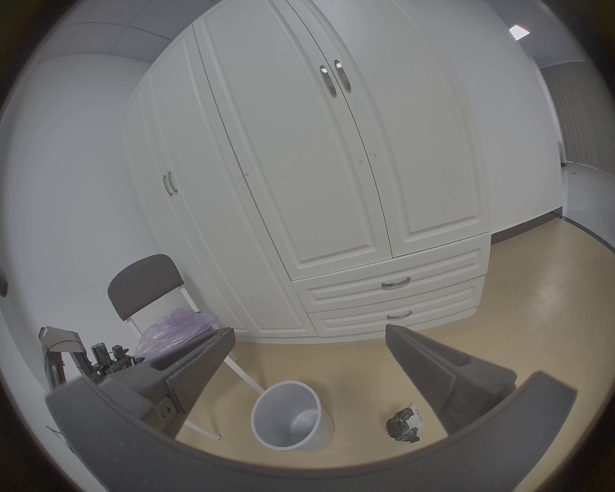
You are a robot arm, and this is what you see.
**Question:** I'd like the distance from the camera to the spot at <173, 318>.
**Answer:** That's 58.3 cm.

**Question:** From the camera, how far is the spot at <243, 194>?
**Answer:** About 55.9 cm.

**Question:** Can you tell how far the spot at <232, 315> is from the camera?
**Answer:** The depth is 89.1 cm.

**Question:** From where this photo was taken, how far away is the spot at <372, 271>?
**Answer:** Somewhere near 56.8 cm.

